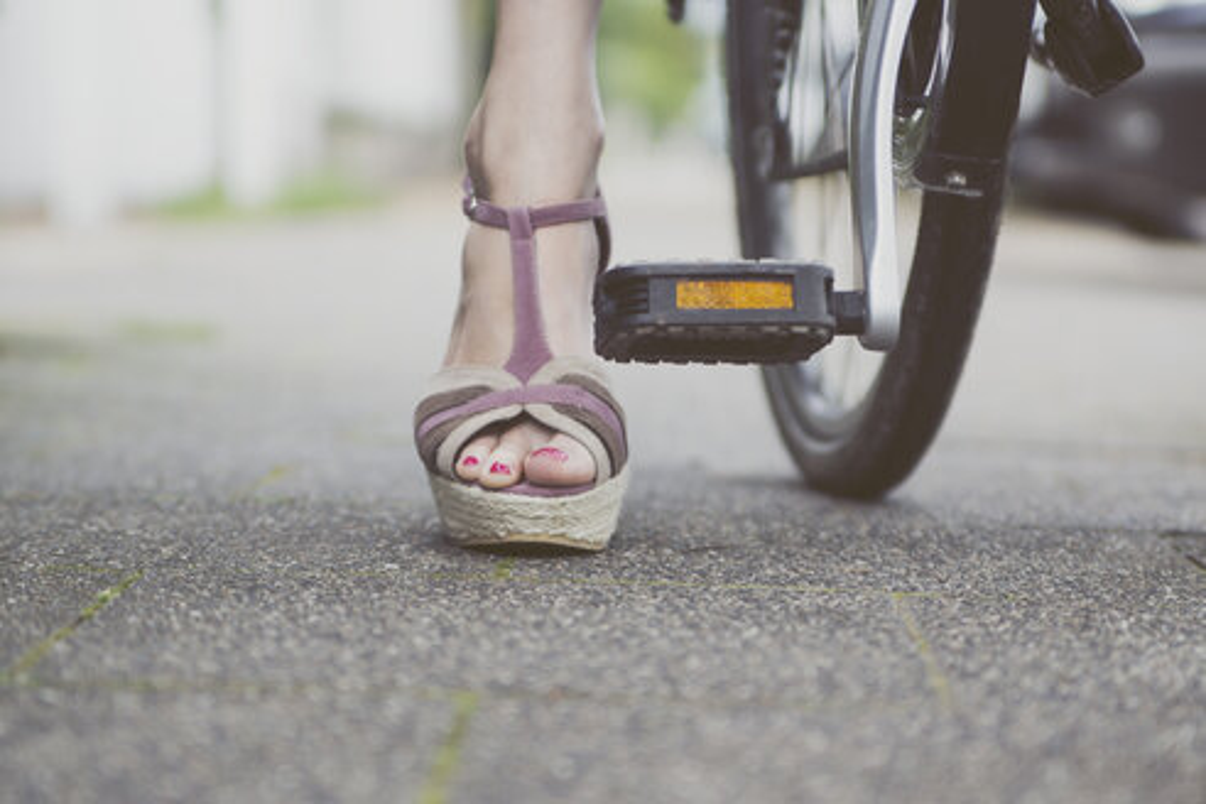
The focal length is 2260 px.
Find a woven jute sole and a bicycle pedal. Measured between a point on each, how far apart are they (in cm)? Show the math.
Woven jute sole: pixel (530, 515), depth ≈ 97.0 cm
Bicycle pedal: pixel (714, 312), depth ≈ 91.2 cm
Offset in the image plane ≈ 11.4 cm
Depth offset = 97.0 - 91.2 = 5.8 cm
Distance = √(offset in the image plane² + depth offset²) = √(11.4² + 5.8²) = 12.8 cm
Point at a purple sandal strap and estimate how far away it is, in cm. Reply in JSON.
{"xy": [533, 400], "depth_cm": 100.1}
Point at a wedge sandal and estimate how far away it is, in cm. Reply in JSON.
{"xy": [533, 398], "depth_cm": 100.1}
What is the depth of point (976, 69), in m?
0.942
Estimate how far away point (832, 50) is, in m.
1.152
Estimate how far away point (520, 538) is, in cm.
97.3
